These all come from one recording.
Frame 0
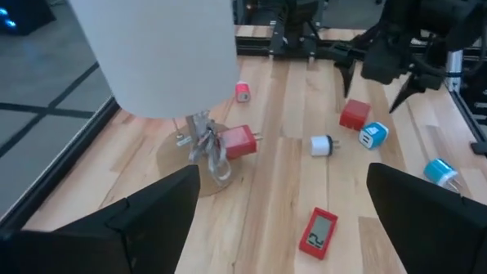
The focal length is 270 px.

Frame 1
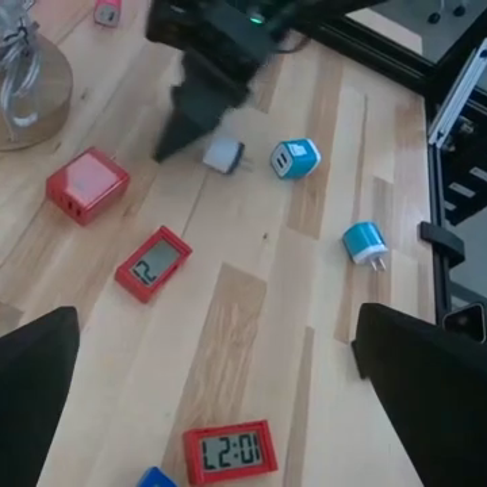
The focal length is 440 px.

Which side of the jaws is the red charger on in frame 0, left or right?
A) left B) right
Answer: B) right
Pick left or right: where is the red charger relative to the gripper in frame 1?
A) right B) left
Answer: B) left
